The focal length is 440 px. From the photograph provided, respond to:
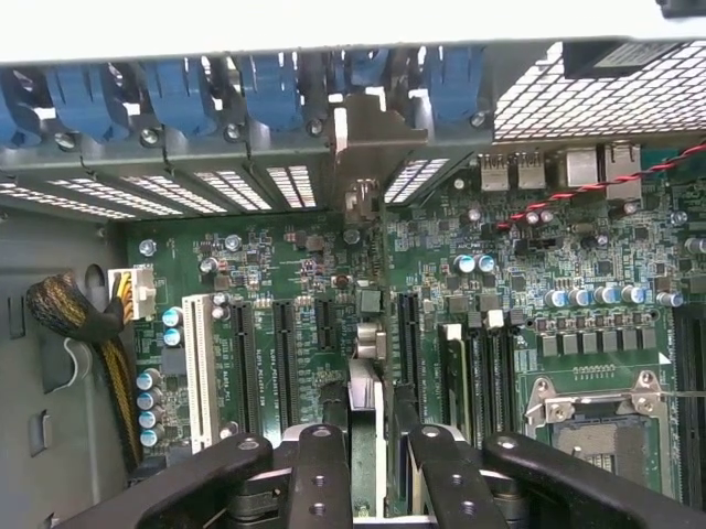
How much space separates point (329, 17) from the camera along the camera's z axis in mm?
66

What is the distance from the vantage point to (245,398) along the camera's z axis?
0.699 ft

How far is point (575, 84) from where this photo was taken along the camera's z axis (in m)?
0.129

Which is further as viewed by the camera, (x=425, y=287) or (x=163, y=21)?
(x=425, y=287)

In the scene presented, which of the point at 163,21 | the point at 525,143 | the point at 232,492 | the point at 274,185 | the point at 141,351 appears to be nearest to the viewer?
the point at 163,21

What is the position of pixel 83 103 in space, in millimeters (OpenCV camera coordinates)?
(-58, -36, 92)

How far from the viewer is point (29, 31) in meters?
0.065

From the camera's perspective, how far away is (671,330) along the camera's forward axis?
0.736 feet

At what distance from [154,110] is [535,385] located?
0.682 ft

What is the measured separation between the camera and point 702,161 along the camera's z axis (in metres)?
0.205

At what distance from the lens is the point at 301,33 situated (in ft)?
0.218

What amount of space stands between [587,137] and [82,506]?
26.2 centimetres

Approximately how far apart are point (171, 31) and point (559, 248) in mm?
206

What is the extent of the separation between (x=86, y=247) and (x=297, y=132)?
0.133 metres

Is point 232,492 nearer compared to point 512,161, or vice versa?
point 232,492

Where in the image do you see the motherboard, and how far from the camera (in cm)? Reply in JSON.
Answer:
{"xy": [275, 332], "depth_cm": 21.3}

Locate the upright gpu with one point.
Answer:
(365,402)

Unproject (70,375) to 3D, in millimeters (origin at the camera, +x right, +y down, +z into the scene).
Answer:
(-112, 42, 171)

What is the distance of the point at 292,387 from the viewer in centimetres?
21.4
